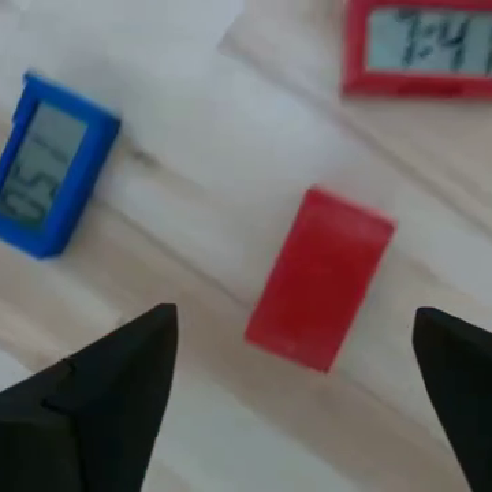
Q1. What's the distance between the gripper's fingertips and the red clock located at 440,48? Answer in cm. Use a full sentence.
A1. From the end effector fingertips to the red clock located at 440,48 it is 11.3 cm.

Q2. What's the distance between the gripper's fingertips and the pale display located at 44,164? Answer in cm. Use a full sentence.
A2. From the end effector fingertips to the pale display located at 44,164 it is 11.4 cm.

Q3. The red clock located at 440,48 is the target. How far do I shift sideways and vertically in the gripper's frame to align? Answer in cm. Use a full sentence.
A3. To center the red clock located at 440,48 on the tool axis, the gripper moves 5.4 cm to the right and 6.7 cm up.

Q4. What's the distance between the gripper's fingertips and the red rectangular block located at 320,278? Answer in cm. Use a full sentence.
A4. From the end effector fingertips to the red rectangular block located at 320,278 it is 5.5 cm.

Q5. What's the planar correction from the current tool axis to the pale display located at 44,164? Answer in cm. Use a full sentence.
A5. To center the pale display located at 44,164 on the tool axis, the gripper moves 8.8 cm to the left and 2.8 cm up.

